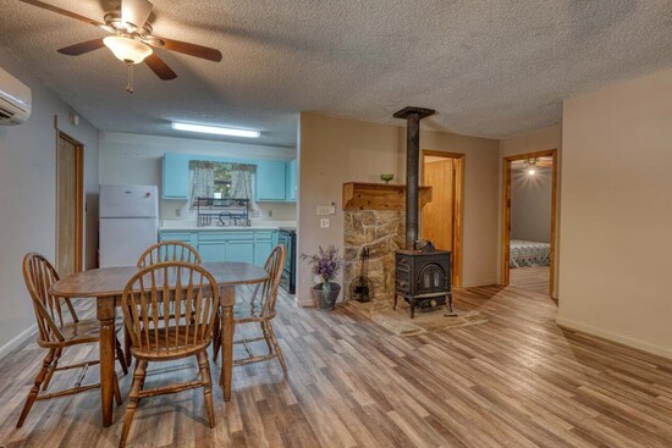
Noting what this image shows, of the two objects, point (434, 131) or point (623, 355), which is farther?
point (434, 131)

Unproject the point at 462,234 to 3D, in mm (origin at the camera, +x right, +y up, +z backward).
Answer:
(2022, -167, -5206)

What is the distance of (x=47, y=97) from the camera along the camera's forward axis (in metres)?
3.38

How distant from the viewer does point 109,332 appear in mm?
1917

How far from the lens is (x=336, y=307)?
13.8 ft

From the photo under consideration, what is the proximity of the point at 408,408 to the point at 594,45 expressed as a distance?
112 inches

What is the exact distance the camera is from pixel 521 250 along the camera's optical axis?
677 cm

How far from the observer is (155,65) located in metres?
2.16

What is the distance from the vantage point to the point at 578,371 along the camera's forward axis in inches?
99.0

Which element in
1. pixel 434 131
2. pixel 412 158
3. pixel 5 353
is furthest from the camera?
pixel 434 131

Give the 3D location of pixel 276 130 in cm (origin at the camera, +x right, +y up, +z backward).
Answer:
(-90, 145, -503)

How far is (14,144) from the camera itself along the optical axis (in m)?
2.80

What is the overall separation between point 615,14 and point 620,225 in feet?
6.43

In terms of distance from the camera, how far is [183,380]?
2.41 metres

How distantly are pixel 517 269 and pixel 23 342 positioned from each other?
743cm

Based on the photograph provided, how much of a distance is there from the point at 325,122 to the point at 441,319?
2772mm

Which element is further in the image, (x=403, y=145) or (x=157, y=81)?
(x=403, y=145)

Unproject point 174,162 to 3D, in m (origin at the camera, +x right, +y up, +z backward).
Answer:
(-2.67, 1.02, -5.47)

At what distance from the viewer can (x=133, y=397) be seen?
1.78m

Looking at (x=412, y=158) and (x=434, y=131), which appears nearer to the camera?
(x=412, y=158)

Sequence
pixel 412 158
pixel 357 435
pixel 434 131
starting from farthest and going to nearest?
1. pixel 434 131
2. pixel 412 158
3. pixel 357 435

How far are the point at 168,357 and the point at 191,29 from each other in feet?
6.94

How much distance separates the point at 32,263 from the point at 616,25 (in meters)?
3.91
